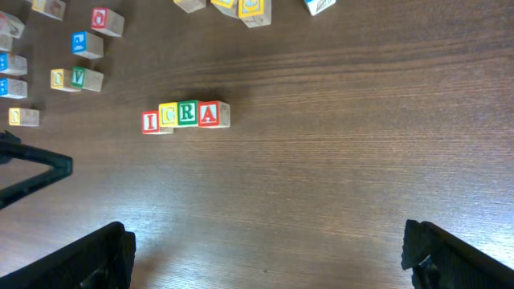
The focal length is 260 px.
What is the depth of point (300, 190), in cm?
30.9
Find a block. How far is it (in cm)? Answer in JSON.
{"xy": [108, 22], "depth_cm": 38.4}
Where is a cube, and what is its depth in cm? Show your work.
Location: (213, 109)
Edge pixels: (199, 114), (230, 114)
Size in the image = 230 - 199 = 31 px
Physical size: about 3.8 cm
Distance from the camera = focal length * physical size / size in the image = 260 * 3.8 / 31 = 31.9 cm
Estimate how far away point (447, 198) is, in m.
0.26
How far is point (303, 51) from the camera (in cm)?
30.6
